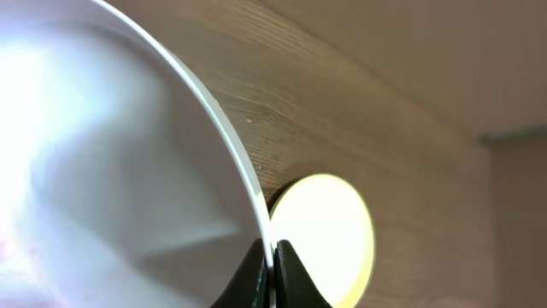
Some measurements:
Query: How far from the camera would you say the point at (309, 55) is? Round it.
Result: 43 cm
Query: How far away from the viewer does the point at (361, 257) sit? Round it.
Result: 39 cm
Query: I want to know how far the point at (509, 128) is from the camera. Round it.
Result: 64 cm
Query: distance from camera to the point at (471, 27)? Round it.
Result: 42 cm
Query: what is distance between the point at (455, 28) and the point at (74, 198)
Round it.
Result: 53 cm
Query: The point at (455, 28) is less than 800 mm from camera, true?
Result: yep
